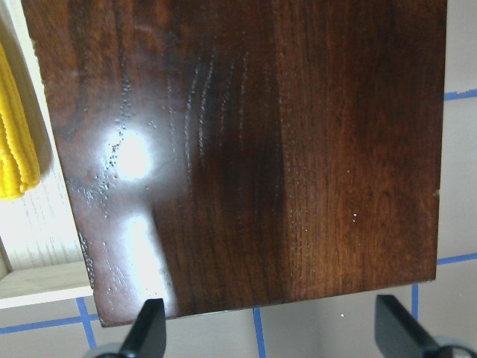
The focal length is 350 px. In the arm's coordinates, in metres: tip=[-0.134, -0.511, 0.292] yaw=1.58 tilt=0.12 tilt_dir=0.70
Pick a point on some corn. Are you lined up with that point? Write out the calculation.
Corn: at (19, 162)
Where the gripper would land: (248, 234)
Error right in the picture ≈ -0.176 m
Error up in the picture ≈ 0.051 m
Picture right, in the arm's axes = (cos(yaw), sin(yaw)) = (cos(1.58), sin(1.58)) = (-0.009, 1.000)
Picture up, in the arm's axes = (-sin(yaw), cos(yaw)) = (-1.000, -0.009)
Move = error right × picture right + error up × picture up = -0.176 × (-0.009, 1.000) + 0.051 × (-1.000, -0.009) = (-0.049, -0.176) m
Target = tip + move = (-0.134, -0.511) + (-0.049, -0.176) = (-0.183, -0.687) m
Length of the move = √((-0.049)² + (-0.176)²) = 0.183 m
Lined up (within 0.02 m)? 0.183 ≥ 0.02, so no
